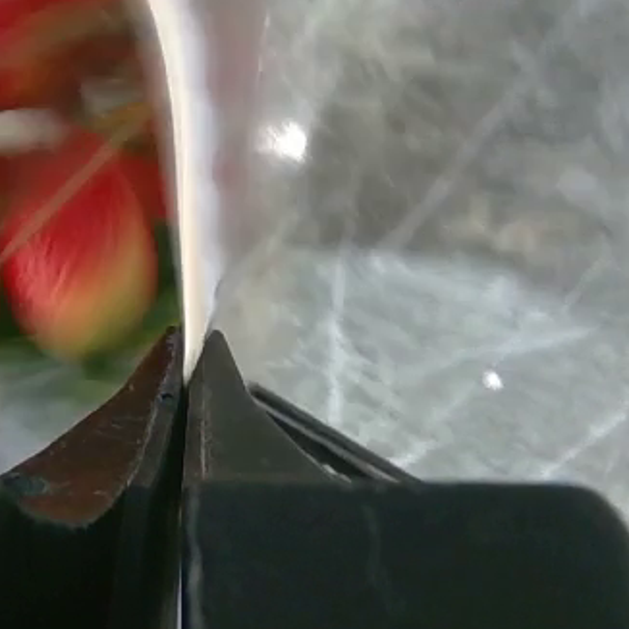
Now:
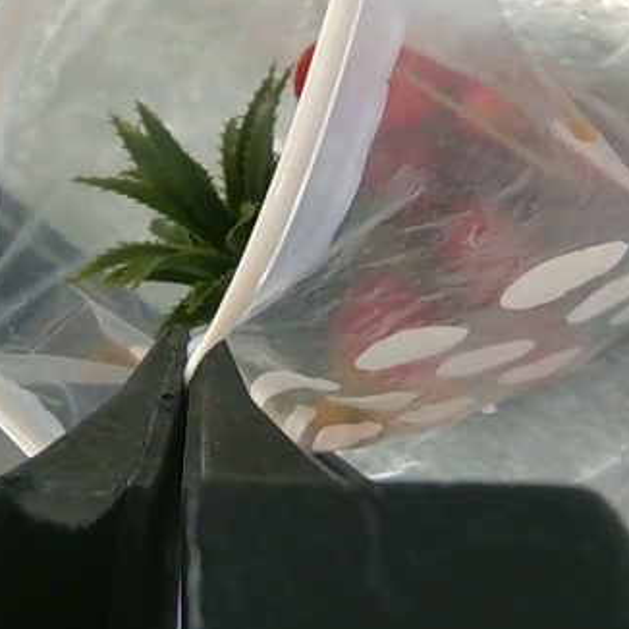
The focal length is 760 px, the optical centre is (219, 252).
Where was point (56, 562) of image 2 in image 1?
on the gripper
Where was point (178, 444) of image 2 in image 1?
on the gripper
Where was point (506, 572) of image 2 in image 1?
on the gripper
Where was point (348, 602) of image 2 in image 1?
on the gripper
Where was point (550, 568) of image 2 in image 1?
on the gripper
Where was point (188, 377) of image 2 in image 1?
on the gripper
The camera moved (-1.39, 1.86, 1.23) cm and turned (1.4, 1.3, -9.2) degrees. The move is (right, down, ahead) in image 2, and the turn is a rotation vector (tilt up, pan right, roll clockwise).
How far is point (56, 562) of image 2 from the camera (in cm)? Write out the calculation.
In image 1: it moves with the camera, so can't triangulate
Depth by eye ≈ 4.5 cm
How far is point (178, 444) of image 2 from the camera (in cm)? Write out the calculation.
In image 1: it moves with the camera, so can't triangulate
Depth by eye ≈ 9.5 cm
